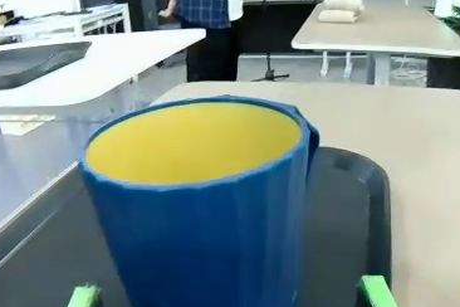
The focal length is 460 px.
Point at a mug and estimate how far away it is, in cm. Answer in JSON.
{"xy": [204, 234], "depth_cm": 13.0}
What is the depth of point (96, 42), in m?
1.13
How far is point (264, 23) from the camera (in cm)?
443.5
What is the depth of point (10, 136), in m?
2.99
